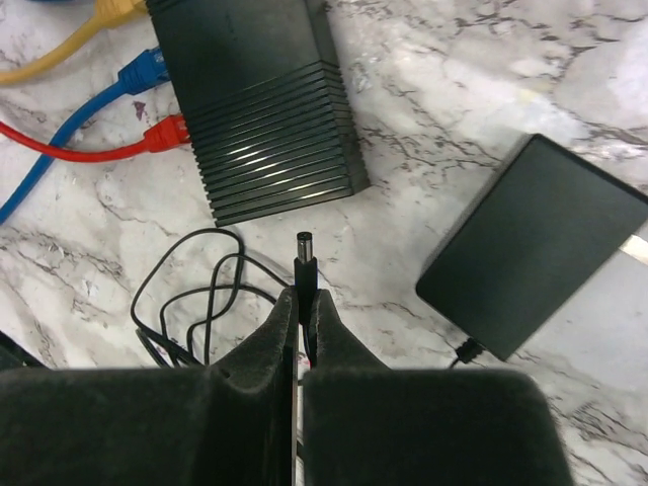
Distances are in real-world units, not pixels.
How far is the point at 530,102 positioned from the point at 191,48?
133 millimetres

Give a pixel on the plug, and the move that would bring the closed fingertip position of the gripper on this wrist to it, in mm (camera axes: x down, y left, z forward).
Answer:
(304,253), offset (-17, 2, -11)

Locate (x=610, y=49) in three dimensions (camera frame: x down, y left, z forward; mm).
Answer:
(-69, -99, 137)

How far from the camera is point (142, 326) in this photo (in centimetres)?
24.2

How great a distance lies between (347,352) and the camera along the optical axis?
0.086 metres

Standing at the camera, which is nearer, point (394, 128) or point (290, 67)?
point (290, 67)

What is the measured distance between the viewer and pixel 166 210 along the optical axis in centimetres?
21.4

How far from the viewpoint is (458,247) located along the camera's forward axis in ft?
0.465

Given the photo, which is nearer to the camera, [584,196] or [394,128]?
[584,196]

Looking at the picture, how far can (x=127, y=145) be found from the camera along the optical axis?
0.210m

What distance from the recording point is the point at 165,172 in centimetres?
20.7

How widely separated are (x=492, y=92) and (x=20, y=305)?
32.1 cm

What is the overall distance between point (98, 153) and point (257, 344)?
0.552ft

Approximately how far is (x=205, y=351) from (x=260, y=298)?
53 mm

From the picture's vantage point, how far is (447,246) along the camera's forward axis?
14.3 cm

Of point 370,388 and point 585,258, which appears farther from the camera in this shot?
point 585,258

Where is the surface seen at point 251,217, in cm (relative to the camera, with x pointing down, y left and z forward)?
(-1.2, 3.2, 16.8)

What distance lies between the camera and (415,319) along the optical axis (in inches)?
7.38
